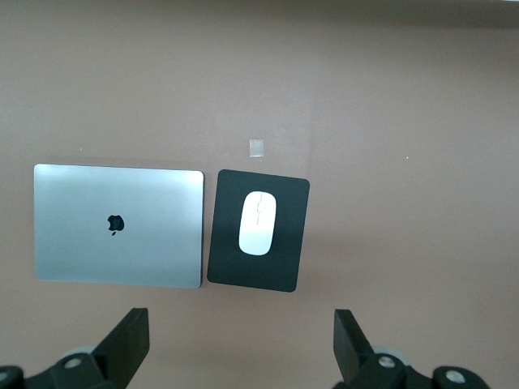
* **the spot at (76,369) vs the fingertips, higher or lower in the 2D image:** lower
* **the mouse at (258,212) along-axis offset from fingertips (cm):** 40
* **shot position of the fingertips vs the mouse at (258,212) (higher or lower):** lower
